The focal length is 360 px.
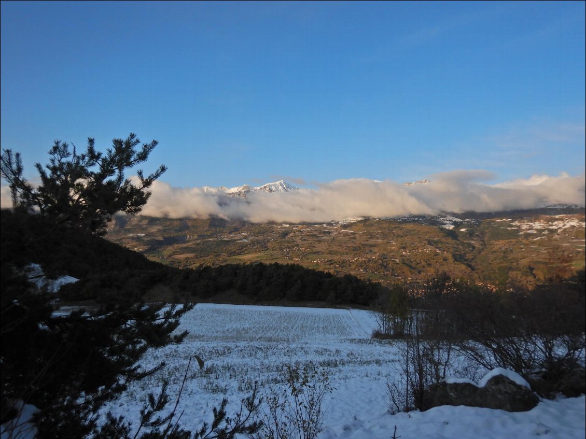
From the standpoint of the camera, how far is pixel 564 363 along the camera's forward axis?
893cm

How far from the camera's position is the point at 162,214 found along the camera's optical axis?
1075 inches

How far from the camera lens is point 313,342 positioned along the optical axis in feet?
79.2

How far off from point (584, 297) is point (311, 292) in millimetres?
42617

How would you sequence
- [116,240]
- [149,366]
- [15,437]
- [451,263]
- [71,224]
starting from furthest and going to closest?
[451,263], [149,366], [116,240], [71,224], [15,437]

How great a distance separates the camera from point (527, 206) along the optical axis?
1611 centimetres

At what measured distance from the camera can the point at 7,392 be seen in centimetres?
306

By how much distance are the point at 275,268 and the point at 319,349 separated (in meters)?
31.9

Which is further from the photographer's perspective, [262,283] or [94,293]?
[262,283]

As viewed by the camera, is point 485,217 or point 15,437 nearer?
point 15,437

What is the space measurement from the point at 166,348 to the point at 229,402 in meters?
10.3

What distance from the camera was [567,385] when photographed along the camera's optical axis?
876 cm

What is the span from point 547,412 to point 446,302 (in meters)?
3.29

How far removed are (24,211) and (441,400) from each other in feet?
27.3

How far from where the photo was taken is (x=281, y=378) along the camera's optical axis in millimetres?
11773

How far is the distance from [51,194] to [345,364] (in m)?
13.6

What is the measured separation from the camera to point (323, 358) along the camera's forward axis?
16625 mm

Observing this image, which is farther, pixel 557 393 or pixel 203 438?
pixel 557 393

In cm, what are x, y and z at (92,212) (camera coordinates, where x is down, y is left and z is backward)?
(-7, 220, -396)

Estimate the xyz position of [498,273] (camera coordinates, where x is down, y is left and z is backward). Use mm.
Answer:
(1872, -7138, -12562)

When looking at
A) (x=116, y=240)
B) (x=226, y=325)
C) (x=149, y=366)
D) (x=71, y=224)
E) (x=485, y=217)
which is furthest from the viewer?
(x=485, y=217)

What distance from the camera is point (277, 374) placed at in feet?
41.0

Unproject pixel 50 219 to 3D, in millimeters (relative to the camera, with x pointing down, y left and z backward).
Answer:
(0, 2412, -3592)
